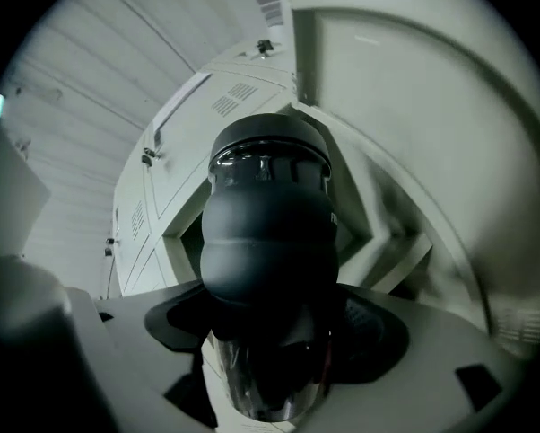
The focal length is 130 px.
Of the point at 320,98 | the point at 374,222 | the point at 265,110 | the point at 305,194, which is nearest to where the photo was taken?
the point at 305,194

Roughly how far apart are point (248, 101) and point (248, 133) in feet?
0.484

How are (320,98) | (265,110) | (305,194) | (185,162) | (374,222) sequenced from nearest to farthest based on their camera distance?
(305,194), (320,98), (265,110), (185,162), (374,222)

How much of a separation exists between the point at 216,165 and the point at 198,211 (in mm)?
114

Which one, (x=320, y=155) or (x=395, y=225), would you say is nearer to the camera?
(x=320, y=155)

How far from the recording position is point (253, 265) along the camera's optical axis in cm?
6.5

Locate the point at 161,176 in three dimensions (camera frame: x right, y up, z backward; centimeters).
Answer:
(-20.1, 7.3, -20.6)

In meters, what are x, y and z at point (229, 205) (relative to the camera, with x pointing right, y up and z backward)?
(-0.022, 0.006, -0.072)

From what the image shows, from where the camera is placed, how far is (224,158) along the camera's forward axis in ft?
0.271

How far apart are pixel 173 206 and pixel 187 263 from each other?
0.084 metres

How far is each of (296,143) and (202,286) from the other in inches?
4.40

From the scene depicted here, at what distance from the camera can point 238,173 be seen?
0.261 feet

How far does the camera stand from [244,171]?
0.078 metres

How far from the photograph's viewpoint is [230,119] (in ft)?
0.541

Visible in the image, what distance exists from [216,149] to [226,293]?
0.303ft

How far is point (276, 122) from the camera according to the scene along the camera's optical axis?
0.246ft

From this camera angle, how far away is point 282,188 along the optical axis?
7.1 centimetres

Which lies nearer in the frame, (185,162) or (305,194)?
(305,194)

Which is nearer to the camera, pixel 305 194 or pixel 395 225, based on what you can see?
pixel 305 194

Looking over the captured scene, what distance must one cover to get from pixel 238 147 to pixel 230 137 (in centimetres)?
1.2

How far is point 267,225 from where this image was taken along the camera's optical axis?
0.068 metres

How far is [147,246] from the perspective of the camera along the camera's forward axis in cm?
18.8

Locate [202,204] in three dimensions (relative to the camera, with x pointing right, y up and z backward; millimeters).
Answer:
(-93, 16, -175)
